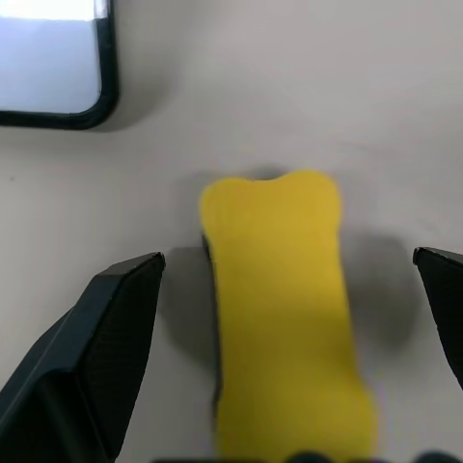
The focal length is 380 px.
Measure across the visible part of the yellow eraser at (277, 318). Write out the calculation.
True span ≈ 3.4 cm
Edges: (219, 323), (349, 313)
Span in pixels = √((349 − 219)² + (323 − 313)²) = 130 px
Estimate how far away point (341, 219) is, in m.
0.12
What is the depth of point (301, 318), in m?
0.09
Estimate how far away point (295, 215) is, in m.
0.10
